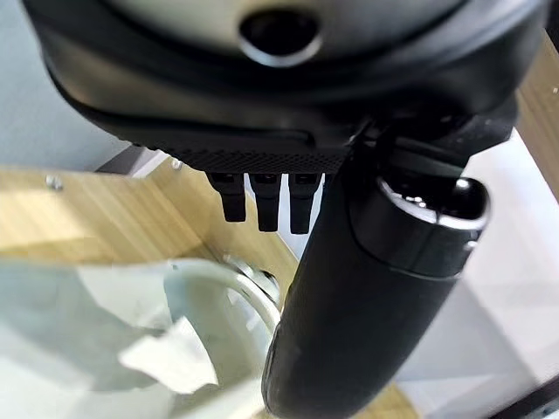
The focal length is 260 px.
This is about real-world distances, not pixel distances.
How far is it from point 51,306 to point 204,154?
0.139 m

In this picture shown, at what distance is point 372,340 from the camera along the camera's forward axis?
7.4cm

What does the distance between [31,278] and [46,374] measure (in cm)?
6.6

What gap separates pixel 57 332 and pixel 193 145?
12.9 cm

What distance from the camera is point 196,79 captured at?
5.1 centimetres

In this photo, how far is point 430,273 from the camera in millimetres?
62

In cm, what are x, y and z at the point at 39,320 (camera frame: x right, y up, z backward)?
(-12.1, -4.8, -12.5)

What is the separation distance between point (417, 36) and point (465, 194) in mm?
34

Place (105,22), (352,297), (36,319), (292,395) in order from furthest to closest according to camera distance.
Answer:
(36,319) > (292,395) > (352,297) > (105,22)

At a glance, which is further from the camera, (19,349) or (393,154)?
(19,349)

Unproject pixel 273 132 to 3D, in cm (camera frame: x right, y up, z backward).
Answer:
(-0.4, 2.1, -6.2)

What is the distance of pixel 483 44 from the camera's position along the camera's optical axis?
0.046 meters

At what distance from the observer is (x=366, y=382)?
0.082 meters

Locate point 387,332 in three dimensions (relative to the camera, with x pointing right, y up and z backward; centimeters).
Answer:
(2.6, -3.0, -7.2)

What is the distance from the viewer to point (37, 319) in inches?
4.88

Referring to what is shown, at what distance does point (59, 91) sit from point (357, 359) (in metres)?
0.103

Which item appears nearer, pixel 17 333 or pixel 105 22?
pixel 105 22

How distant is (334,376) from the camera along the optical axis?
83 mm

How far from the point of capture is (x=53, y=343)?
0.387 feet

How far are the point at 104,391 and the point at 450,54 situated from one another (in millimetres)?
170

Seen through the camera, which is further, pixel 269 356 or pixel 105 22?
pixel 269 356

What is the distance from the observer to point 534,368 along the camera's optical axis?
372 mm

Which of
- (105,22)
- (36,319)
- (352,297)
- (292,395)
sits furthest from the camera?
(36,319)
